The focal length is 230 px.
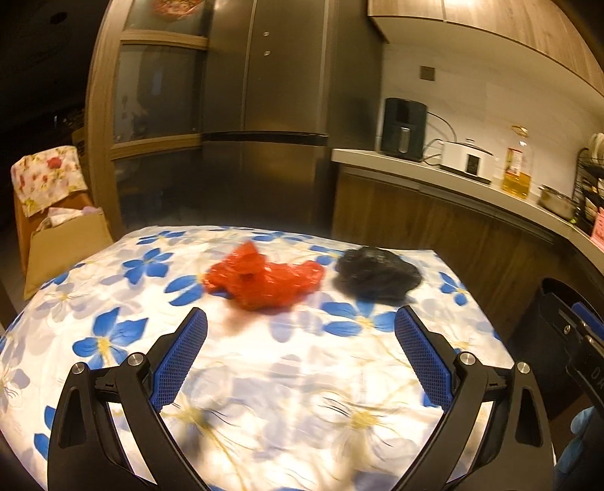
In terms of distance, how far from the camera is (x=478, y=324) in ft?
0.86

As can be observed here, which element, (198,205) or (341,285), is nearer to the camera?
(341,285)

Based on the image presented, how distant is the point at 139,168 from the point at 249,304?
1063mm

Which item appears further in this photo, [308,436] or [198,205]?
[198,205]

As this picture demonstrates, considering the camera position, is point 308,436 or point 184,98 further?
point 184,98

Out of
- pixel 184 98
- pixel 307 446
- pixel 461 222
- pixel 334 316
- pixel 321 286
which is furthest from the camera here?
pixel 184 98

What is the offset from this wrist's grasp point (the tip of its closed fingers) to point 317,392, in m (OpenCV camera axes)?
(0.015, 0.088, 0.040)

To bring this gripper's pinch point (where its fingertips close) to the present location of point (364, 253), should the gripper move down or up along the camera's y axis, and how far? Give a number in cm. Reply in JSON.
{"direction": "up", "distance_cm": 2.7}

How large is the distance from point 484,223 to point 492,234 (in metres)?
0.05

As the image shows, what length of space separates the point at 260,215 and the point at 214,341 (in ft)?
2.66

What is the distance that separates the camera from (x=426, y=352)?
0.247 ft

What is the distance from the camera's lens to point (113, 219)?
0.82 metres

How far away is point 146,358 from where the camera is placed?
0.06m

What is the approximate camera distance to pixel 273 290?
238mm

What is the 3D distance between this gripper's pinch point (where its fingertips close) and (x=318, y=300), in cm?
15.7

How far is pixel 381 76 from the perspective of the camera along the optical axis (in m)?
1.01

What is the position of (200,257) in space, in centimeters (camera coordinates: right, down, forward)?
(-15.8, 1.5, 34.7)

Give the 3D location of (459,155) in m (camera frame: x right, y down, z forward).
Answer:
(0.663, -0.383, 0.747)

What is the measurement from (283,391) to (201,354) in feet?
0.28

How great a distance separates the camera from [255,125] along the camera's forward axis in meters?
0.83

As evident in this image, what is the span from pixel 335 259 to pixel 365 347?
0.20 meters

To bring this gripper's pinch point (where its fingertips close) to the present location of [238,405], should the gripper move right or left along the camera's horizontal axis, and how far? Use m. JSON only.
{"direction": "left", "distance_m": 0.050}

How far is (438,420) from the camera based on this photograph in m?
0.14

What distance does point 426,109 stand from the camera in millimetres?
870

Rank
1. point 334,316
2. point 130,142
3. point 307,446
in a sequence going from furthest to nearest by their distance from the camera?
point 130,142 > point 334,316 > point 307,446

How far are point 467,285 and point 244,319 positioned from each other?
82.8cm

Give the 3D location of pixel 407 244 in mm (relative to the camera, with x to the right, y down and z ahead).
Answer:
(397, -10, 798)
